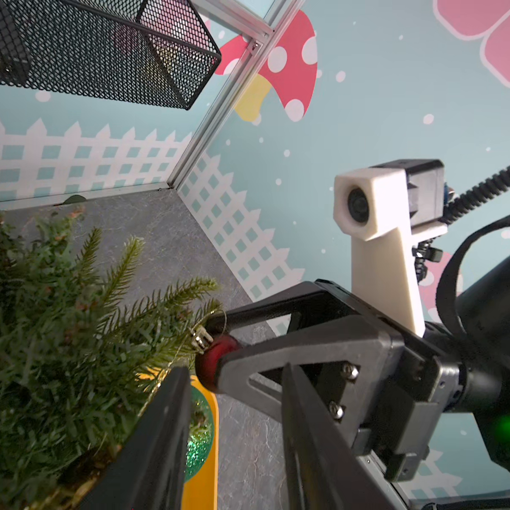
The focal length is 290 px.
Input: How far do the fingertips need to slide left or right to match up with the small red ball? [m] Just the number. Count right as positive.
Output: -0.004
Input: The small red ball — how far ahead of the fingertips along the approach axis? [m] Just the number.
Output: 0.048
